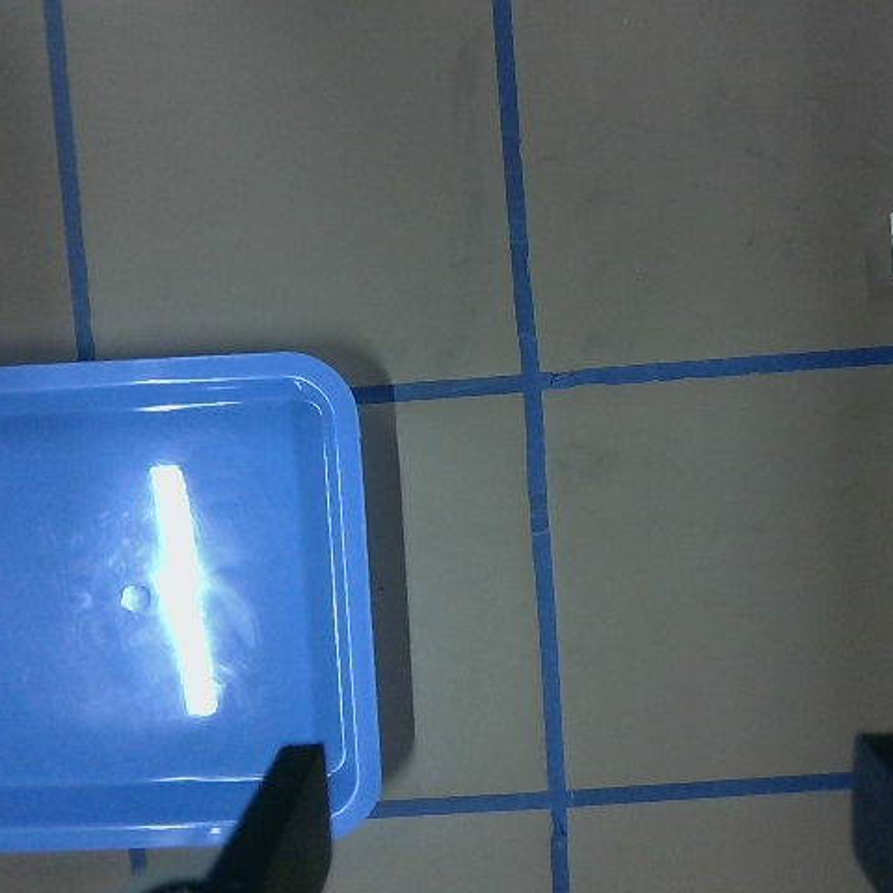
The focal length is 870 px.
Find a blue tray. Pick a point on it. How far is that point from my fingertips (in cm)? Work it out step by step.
Where the fingertips would meet: pixel (584, 758), depth ~ 16.0 cm
Blue tray: pixel (147, 618), depth ~ 48.8 cm
Forward = object depth - fingertip depth = 48.8 - 16.0 = 32.8 cm
Right of the fingertips ~ -22.2 cm
Down from the fingertips ~ 3.9 cm
Total distance = sqrt(forward**2 + right**2 + down**2) = sqrt(32.8**2 + (-22.2)**2 + 3.9**2) = 39.8 cm
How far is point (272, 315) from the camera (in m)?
0.476
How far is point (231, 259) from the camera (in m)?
0.474
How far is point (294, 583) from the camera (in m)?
0.486
